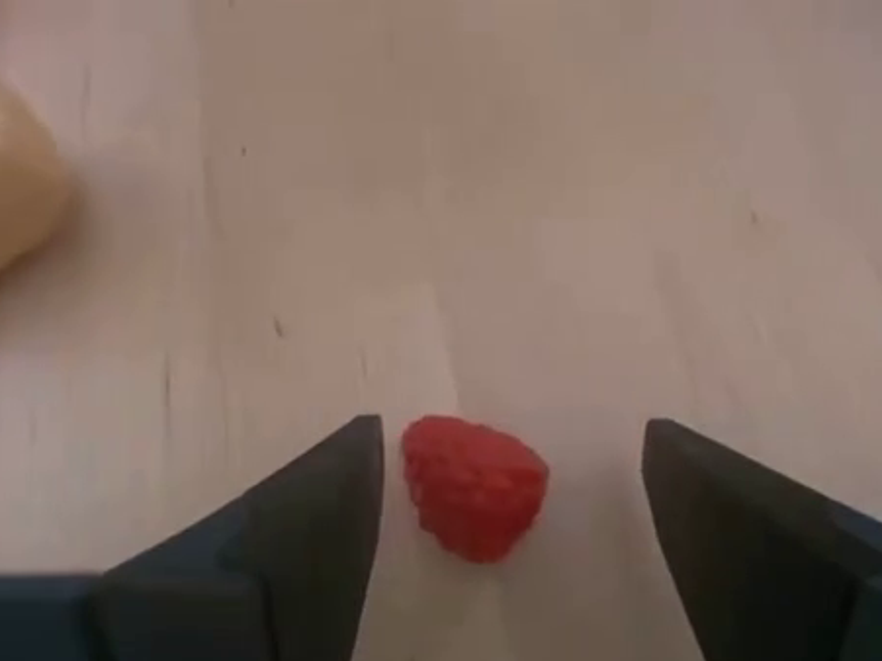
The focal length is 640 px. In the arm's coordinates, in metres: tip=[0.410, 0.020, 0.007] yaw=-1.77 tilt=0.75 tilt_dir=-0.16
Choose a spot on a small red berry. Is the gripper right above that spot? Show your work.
Small red berry: at (478, 485)
Spot straight below the gripper: (522, 458)
Offset right in the image: about -0.007 m
Offset up in the image: about -0.005 m
Image right, in the arm's axes = (cos(yaw), sin(yaw)) = (cos(-1.77), sin(-1.77)) = (-0.198, -0.980)
Image up, in the arm's axes = (-sin(yaw), cos(yaw)) = (0.980, -0.198)
Move = offset right * image right + offset up * image up = -0.007 * (-0.198, -0.980) + (-0.005) * (0.980, -0.198) = (-0.004, 0.008) m
Target = tip + move = (0.410, 0.020) + (-0.004, 0.008) = (0.406, 0.028) m
Length of the move = sqrt((-0.004)^2 + 0.008^2) = 0.009 m
Lined up (within 0.02 m)? 0.009 < 0.02, so yes
